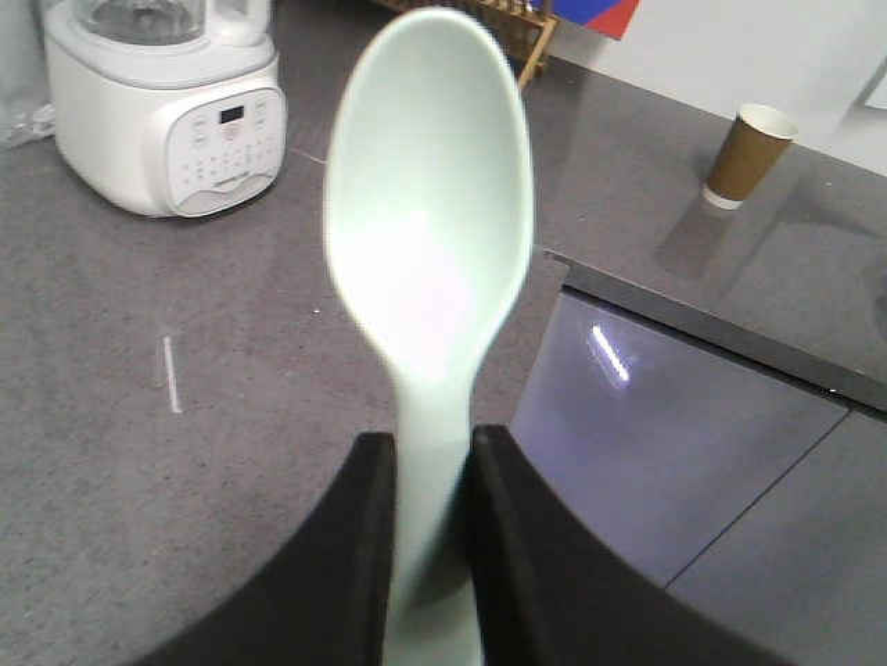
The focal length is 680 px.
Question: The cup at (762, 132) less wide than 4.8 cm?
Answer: no

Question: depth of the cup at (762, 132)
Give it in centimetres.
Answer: 91.7 cm

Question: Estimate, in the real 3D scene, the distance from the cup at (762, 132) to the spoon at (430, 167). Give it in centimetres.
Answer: 90.9 cm

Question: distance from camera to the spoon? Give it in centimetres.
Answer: 14.6 cm

